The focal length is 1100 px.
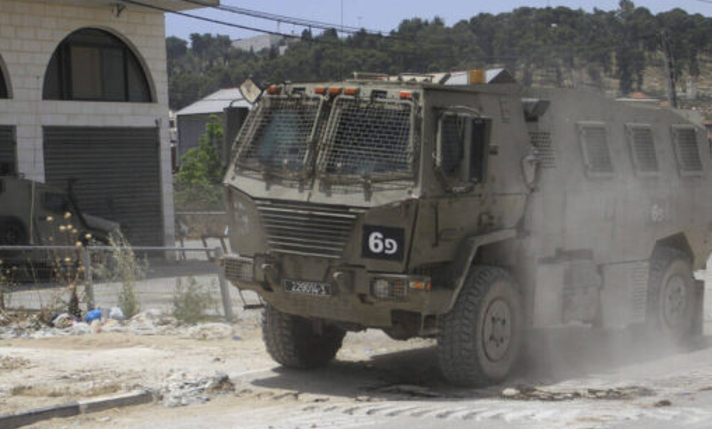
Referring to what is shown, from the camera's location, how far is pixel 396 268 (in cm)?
897

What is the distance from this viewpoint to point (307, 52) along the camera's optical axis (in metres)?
27.2

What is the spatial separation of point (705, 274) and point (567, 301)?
37.1ft

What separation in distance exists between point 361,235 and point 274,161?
1183 millimetres

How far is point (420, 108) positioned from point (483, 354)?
2.19 metres

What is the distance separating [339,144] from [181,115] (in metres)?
70.2

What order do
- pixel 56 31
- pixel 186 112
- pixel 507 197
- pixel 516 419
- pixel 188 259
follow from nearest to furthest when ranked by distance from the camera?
pixel 516 419
pixel 507 197
pixel 188 259
pixel 56 31
pixel 186 112

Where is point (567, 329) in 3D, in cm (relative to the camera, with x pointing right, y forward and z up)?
(258, 1358, -140)

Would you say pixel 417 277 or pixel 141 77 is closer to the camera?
pixel 417 277

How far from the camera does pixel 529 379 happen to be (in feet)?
33.7

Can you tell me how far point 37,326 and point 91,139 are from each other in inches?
473

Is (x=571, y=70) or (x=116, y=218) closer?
(x=571, y=70)

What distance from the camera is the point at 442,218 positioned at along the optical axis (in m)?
9.18

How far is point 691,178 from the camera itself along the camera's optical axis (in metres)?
12.8

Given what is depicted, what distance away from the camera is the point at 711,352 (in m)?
11.7

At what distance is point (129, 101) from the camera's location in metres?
26.2

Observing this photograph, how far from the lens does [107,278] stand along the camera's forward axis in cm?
1412

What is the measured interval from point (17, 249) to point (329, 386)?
20.1 ft

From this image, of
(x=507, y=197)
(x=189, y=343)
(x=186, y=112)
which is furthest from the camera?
(x=186, y=112)

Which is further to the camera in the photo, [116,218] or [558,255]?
[116,218]

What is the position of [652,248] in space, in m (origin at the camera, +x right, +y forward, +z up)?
(3.21, 12.05, -0.36)

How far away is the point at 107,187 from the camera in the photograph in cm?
2559

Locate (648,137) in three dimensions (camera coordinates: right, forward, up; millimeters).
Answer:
(3219, 12247, 849)
